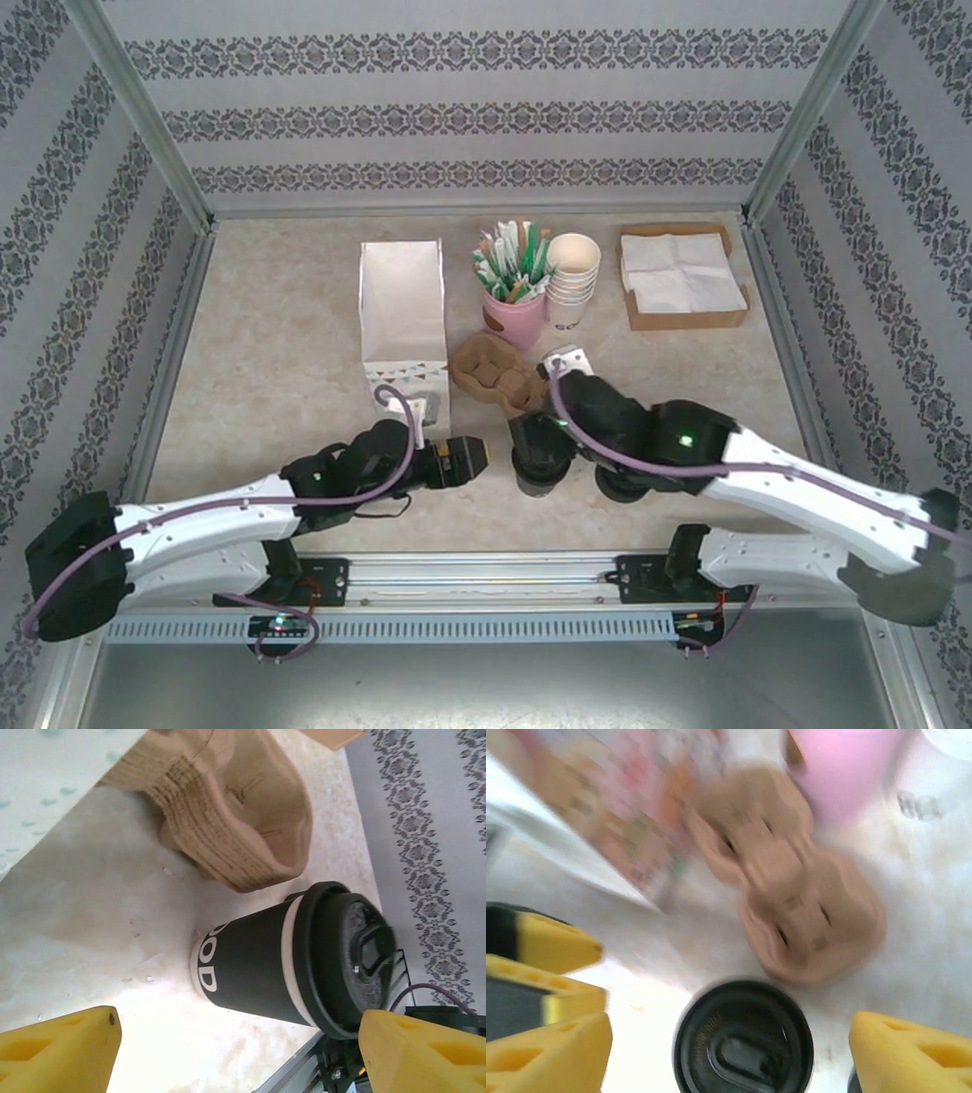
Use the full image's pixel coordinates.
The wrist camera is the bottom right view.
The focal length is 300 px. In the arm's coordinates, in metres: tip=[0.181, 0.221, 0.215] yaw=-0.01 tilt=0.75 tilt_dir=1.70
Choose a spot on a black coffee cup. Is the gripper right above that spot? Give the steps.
Black coffee cup: at (744, 1041)
Where the gripper would land: (749, 1015)
Offset right in the image ≈ -0.004 m
Offset up in the image ≈ -0.015 m
Image right, in the arm's axes = (cos(yaw), sin(yaw)) = (cos(-0.01), sin(-0.01)) = (1.000, -0.010)
Image up, in the arm's axes = (-sin(yaw), cos(yaw)) = (0.010, 1.000)
Move = offset right × image right + offset up × image up = -0.004 × (1.000, -0.010) + (-0.015) × (0.010, 1.000) = (-0.004, -0.015) m
New position = tip + move = (0.181, 0.221) + (-0.004, -0.015) = (0.177, 0.206) m
Length of the move = √((-0.004)² + (-0.015)²) = 0.016 m
Lined up (within 0.02 m)? 0.016 < 0.02, so yes
